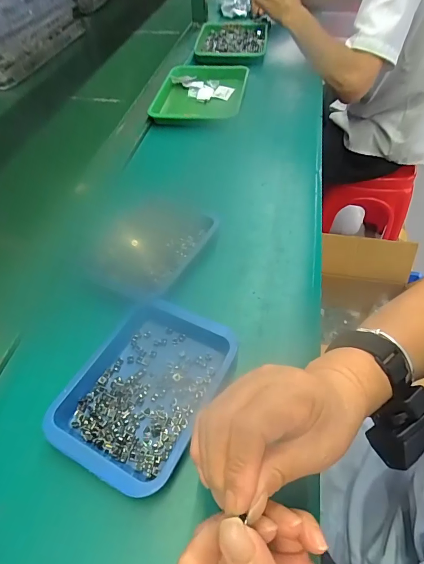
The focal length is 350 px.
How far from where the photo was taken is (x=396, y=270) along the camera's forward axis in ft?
3.495

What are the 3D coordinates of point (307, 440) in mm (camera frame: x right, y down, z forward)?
(53, 89, 198)

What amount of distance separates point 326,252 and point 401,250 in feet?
0.685

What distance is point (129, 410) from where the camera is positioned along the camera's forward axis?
30.9 cm

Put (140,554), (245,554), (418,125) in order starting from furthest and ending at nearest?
(418,125) > (140,554) > (245,554)

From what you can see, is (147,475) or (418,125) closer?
(147,475)

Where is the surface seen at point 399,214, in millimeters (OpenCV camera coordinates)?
(599, -217, 1128)

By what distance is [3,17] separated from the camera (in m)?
0.766

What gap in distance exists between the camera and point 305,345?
0.354 m

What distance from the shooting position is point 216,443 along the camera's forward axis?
0.608 feet

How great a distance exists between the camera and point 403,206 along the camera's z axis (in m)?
1.111

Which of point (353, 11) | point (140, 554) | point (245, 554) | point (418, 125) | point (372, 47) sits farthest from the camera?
point (353, 11)

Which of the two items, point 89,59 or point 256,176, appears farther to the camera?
point 89,59

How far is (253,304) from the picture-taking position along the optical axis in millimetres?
384

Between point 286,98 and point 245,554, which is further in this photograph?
point 286,98

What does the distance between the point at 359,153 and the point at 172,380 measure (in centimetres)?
90.1

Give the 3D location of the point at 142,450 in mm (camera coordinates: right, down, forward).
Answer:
(-56, 138, 288)

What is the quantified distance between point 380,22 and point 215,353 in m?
0.732

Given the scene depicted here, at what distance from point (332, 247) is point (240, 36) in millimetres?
612

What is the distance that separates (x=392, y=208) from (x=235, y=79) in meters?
0.675

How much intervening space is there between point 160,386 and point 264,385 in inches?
5.89

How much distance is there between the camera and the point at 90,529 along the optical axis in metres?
0.265

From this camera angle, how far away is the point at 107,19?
122.0cm
